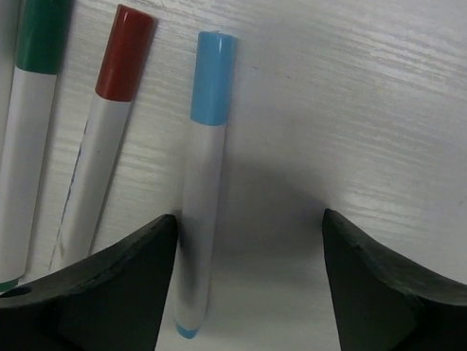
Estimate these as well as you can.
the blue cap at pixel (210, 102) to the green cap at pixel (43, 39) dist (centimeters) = 5.8
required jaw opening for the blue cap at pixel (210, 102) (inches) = 0.5
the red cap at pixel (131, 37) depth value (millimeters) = 123
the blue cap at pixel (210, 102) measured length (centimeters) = 3.1
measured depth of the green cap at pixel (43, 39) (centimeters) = 12.2
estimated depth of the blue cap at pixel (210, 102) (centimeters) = 13.0
